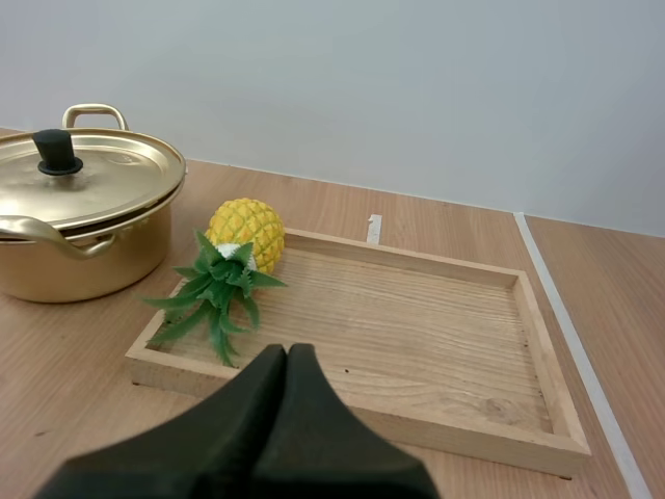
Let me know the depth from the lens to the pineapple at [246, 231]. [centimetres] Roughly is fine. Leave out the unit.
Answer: 28
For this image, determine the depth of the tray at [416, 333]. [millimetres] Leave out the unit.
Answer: 290
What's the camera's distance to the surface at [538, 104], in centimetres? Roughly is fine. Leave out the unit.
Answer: 40
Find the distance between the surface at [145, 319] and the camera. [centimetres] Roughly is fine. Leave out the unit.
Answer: 28
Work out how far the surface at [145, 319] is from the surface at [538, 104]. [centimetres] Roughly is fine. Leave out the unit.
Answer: 41
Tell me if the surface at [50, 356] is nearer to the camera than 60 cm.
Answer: Yes.
